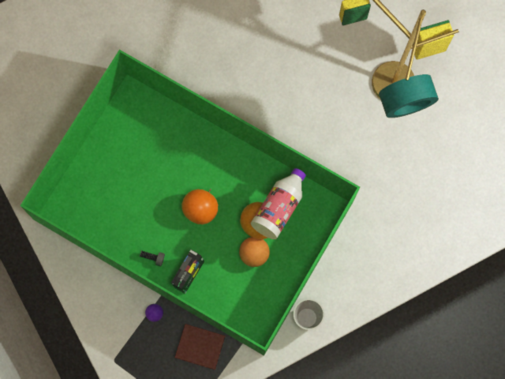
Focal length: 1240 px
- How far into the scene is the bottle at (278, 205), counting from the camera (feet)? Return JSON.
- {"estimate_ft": 8.6}
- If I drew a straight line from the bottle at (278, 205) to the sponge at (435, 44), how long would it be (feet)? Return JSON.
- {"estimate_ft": 1.6}
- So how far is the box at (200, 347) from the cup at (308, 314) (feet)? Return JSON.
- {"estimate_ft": 0.8}
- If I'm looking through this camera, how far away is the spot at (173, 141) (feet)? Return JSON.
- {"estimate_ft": 9.2}
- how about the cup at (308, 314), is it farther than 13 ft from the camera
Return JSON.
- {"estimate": false}
